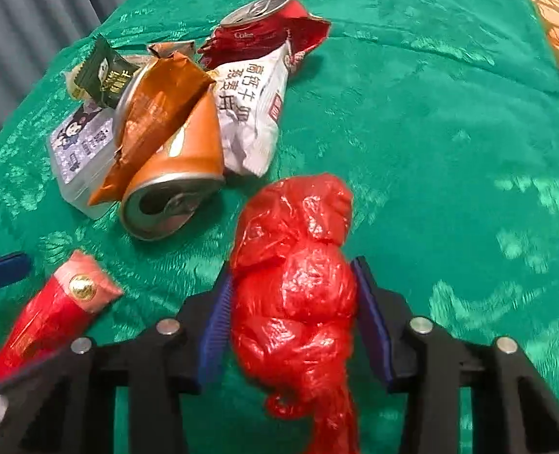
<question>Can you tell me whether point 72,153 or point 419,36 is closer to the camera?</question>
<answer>point 72,153</answer>
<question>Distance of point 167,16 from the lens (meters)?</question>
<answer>0.29</answer>
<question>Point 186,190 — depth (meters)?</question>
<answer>0.12</answer>
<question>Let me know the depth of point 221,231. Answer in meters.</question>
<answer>0.15</answer>
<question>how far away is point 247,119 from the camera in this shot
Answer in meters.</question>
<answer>0.13</answer>
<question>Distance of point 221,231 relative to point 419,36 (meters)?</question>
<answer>0.23</answer>
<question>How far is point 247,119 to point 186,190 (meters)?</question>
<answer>0.04</answer>
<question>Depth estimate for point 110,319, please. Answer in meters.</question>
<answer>0.13</answer>
